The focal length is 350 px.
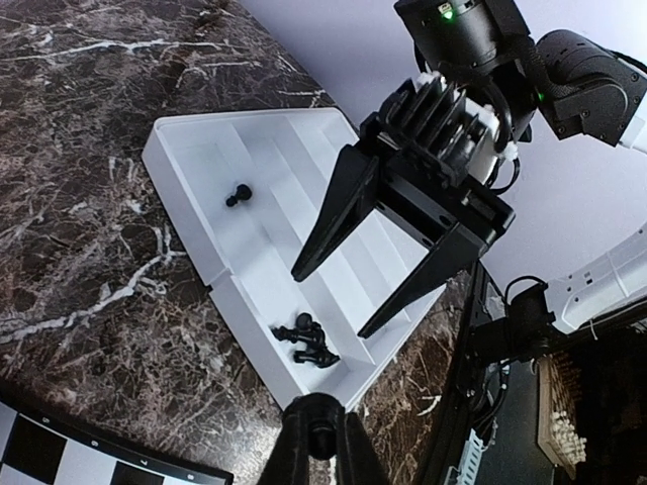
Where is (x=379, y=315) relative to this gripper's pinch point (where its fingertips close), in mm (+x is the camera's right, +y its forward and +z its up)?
(32, 89, 16)

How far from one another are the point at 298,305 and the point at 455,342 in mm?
279

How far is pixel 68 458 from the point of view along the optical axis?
13.5 centimetres

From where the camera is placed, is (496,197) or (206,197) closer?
(496,197)

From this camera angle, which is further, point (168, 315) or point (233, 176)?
point (233, 176)

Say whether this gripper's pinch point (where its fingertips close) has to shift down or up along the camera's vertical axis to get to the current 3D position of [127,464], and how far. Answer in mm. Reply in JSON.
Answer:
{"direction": "down", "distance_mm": 76}

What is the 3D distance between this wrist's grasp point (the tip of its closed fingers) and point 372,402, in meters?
0.252

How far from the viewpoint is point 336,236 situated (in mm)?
198

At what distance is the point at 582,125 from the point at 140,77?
387mm

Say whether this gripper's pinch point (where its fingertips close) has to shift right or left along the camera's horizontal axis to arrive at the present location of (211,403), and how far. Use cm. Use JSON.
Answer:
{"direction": "left", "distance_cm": 7.6}

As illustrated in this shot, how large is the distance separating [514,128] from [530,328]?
304mm

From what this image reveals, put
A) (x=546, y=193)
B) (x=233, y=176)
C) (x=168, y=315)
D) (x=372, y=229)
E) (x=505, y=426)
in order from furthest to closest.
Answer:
(x=546, y=193) → (x=505, y=426) → (x=372, y=229) → (x=233, y=176) → (x=168, y=315)

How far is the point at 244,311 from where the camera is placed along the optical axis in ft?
0.776

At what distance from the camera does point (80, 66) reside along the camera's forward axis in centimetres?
25.6

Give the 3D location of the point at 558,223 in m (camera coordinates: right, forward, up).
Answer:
(0.447, 0.528, 0.037)

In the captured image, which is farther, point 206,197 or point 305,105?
point 305,105

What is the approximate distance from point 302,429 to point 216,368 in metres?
0.179

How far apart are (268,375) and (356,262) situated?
16.7 cm

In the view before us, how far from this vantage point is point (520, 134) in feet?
0.658

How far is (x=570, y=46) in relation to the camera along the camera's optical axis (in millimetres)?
166

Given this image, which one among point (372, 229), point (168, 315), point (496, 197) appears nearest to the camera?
point (496, 197)

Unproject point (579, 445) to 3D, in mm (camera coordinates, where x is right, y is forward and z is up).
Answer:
(589, 522, -446)

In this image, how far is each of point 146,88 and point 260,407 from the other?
317mm

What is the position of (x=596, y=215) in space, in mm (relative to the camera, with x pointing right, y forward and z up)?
(508, 481, 51)

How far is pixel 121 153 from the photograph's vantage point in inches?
10.14

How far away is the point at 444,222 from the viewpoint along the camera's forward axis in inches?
7.12

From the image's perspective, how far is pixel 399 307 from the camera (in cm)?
17.6
